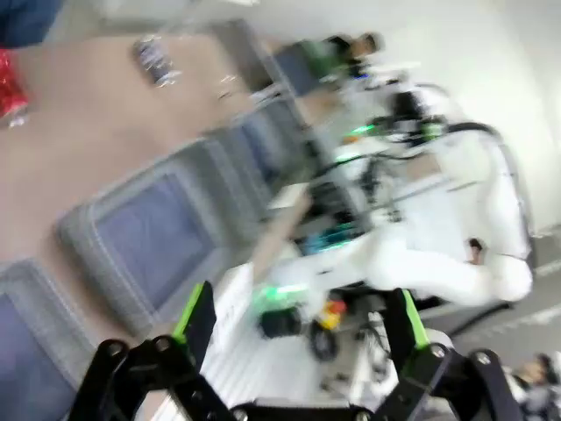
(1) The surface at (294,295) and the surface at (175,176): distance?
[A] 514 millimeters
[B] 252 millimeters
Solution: A
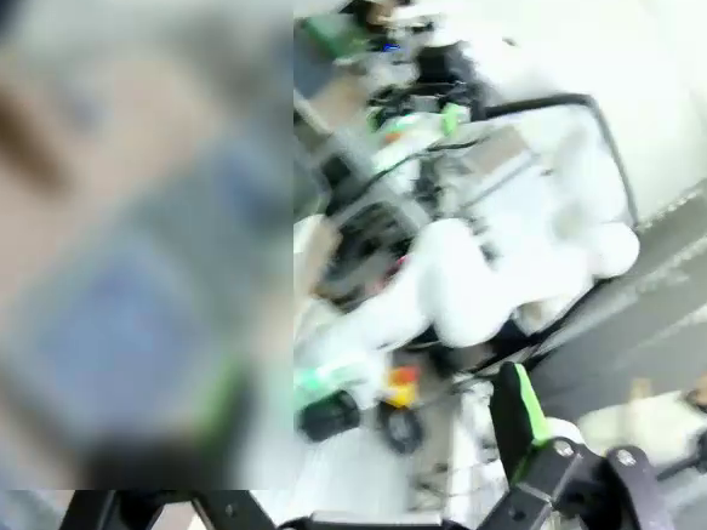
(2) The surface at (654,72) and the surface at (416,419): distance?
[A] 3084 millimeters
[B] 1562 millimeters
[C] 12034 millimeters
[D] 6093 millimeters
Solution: A
